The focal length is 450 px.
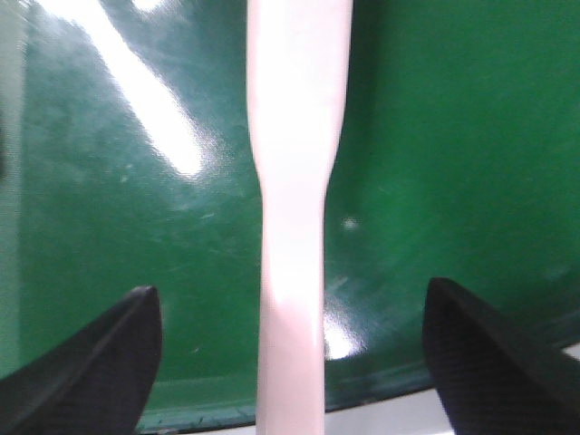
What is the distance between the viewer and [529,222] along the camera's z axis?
229mm

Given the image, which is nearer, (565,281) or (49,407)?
(49,407)

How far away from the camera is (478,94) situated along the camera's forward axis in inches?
8.74

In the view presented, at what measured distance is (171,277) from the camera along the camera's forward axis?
239 millimetres

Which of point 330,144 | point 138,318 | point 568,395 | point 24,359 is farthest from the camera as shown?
point 24,359

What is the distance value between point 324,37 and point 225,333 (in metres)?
0.161

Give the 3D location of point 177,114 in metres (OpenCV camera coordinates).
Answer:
(-0.057, -0.044, 0.227)

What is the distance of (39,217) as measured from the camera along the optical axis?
236 millimetres

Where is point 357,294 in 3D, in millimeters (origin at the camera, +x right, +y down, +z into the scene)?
(36, 50, 237)

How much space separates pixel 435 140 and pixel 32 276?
22.2cm

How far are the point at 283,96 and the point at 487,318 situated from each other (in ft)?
0.338

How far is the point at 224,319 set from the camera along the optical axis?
0.791ft

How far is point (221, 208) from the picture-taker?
23.3 cm

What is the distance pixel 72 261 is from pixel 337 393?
0.157 metres

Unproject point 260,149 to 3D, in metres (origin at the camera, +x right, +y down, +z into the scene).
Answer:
(-0.011, -0.019, 0.169)

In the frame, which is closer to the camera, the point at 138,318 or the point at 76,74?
the point at 138,318

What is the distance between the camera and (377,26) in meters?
0.219

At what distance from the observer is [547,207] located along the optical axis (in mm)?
228

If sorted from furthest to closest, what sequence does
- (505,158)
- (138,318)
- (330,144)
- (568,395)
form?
(505,158) → (330,144) → (138,318) → (568,395)

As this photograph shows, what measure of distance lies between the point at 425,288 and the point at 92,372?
0.244 ft

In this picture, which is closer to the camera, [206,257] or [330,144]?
[330,144]

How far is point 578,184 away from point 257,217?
163 mm

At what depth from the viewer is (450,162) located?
22.6 centimetres
